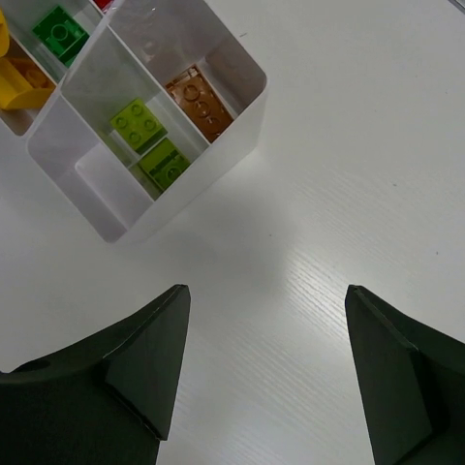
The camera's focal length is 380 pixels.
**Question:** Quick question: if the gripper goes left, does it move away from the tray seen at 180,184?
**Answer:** no

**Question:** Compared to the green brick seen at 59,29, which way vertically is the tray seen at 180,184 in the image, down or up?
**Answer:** down

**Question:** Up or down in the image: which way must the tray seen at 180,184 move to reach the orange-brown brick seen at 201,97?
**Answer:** up

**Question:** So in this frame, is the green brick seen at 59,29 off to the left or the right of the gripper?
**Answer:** left

